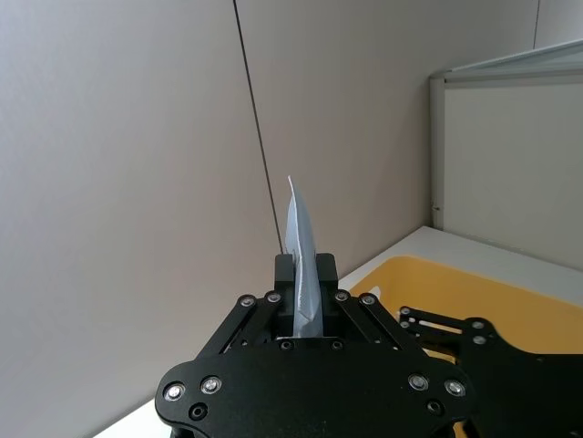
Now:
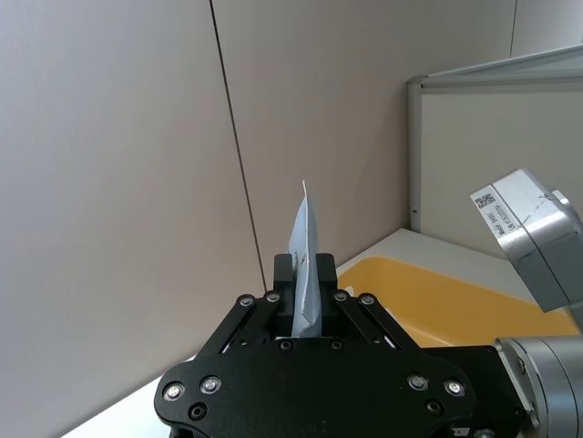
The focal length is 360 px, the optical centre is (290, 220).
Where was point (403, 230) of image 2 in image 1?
[425, 228]
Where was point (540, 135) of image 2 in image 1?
[572, 129]
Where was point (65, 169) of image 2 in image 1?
[94, 172]
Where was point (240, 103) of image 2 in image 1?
[263, 103]
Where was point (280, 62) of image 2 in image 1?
[302, 60]
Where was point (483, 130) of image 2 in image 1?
[509, 125]
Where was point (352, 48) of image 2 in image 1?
[374, 44]
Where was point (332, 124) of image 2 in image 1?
[354, 122]
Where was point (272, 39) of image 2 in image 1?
[295, 38]
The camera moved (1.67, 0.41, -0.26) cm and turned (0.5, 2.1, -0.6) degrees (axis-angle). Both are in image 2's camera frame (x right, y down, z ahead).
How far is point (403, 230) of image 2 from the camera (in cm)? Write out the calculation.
Match in image 1: (425, 228)
Lens distortion: small
Without the rotation = (425, 228) rotated by (-0.5, -2.1, 0.6) degrees = (410, 232)
Disparity in x = 410 - 403 = 7 px, too small to triangulate
Depth by eye: about 89.4 cm
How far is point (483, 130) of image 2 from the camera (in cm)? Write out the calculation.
Match in image 1: (509, 125)
Lens distortion: small
Without the rotation = (509, 125) rotated by (-0.5, -2.1, 0.6) degrees = (492, 133)
Disparity in x = 492 - 483 = 9 px, too small to triangulate
Depth by eye: about 66.5 cm
